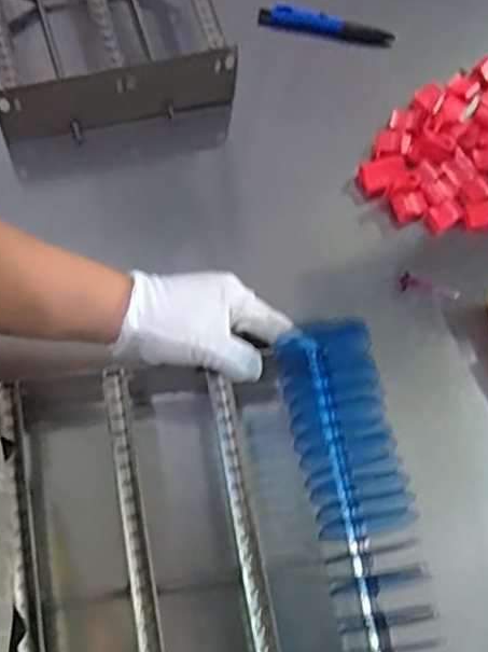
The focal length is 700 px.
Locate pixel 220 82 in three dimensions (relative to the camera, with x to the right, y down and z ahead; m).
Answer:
(-0.023, -0.203, 0.666)

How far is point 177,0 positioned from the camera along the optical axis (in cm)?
78.5

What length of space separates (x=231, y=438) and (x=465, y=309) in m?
0.257

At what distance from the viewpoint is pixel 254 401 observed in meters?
0.575

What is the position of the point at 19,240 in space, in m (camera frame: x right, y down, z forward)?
(-0.146, -0.051, 0.465)

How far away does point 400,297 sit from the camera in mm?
635

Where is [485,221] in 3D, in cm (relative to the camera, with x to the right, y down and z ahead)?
(20.9, -8.3, 65.9)

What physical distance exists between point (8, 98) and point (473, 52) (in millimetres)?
431

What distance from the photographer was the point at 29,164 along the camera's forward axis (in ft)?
2.243

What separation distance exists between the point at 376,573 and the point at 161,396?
0.218 metres

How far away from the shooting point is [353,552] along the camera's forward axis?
17.43 inches

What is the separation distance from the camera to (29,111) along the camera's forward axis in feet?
2.035

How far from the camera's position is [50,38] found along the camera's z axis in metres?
0.720

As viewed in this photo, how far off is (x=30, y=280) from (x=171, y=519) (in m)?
0.248

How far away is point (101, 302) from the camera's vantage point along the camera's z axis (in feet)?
1.579

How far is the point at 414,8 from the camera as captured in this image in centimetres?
78.2

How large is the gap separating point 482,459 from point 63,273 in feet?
1.166
